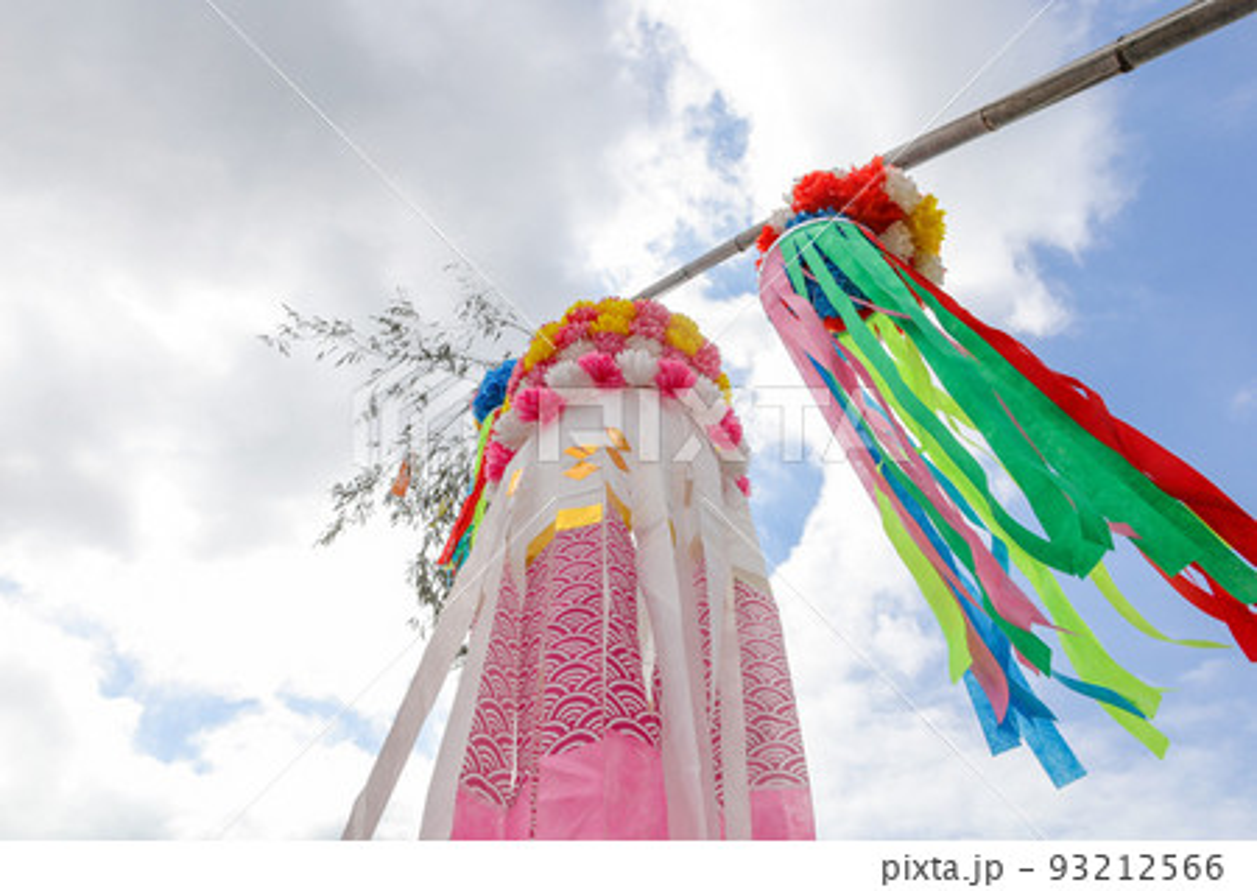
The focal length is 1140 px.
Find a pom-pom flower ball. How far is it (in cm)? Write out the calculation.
Pixel: (870, 210)
Opposite edges: (791, 191), (945, 227)
Span in the image = √((945 − 791)² + (227 − 191)²) = 158 px
True span ≈ 40.0 cm
Distance from the camera = focal length × true span / span in the image = 1140 × 40.0 / 158 = 288.6 cm
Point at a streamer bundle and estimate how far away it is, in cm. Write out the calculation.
Pixel: (604, 607)
Opposite edges: (599, 836), (621, 300)
Span in the image = √((621 − 599)² + (836 − 300)²) = 536 px
True span ≈ 108.0 cm
Distance from the camera = focal length × true span / span in the image = 1140 × 108.0 / 536 = 229.7 cm
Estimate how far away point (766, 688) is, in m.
2.28
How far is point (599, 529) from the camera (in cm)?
236.4
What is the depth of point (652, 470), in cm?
247.0
